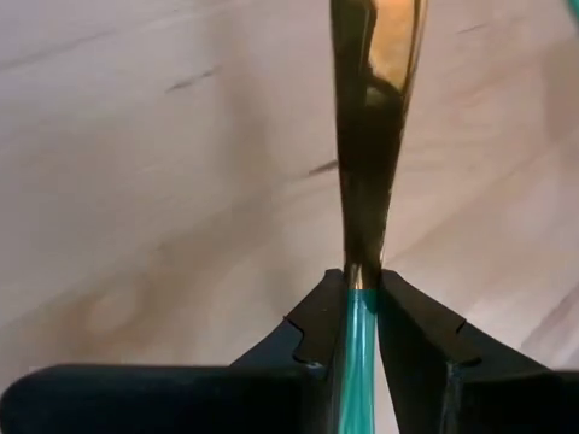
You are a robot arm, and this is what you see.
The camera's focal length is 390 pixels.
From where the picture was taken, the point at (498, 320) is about 0.19 meters away.
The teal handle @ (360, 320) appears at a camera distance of 0.10 meters.
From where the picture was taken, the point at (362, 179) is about 0.10 meters away.
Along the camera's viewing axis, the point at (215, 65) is 0.10 meters out.
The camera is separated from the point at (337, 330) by 0.07 meters.
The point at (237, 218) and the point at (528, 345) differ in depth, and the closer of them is the point at (237, 218).
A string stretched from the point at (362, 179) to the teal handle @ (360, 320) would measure 0.04 meters.
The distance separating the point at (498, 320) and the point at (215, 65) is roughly 0.18 meters.
